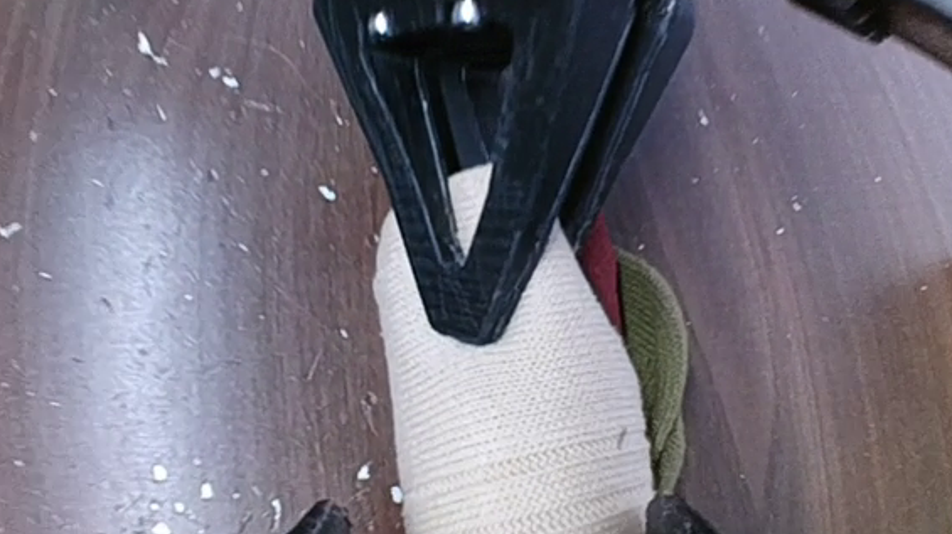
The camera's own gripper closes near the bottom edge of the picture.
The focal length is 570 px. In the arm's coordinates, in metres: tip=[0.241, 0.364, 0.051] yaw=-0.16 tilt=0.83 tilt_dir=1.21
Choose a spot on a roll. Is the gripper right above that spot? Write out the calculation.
Roll: at (518, 448)
Where the gripper would land: (498, 530)
Gap right in the picture ≈ 0.004 m
Gap up in the picture ≈ 0.016 m
Picture right, in the arm's axes = (cos(yaw), sin(yaw)) = (cos(-0.16), sin(-0.16)) = (0.987, -0.159)
Picture up, in the arm's axes = (-sin(yaw), cos(yaw)) = (0.159, 0.987)
Move = gap right · picture right + gap up · picture up = 0.004 · (0.987, -0.159) + 0.016 · (0.159, 0.987) = (0.006, 0.015) m
Goal = tip + move = (0.241, 0.364) + (0.006, 0.015) = (0.247, 0.379) m
Distance to move = √(0.006² + 0.015²) = 0.016 m
Lined up (within 0.02 m)? 0.016 < 0.02, so yes
